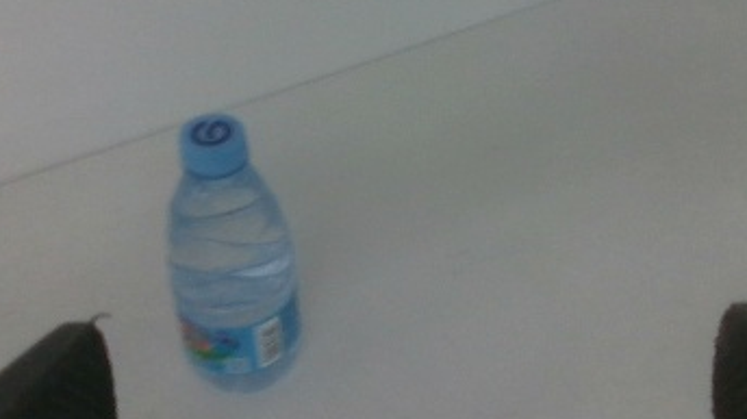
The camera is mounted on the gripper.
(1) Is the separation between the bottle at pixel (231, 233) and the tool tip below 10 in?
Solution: No.
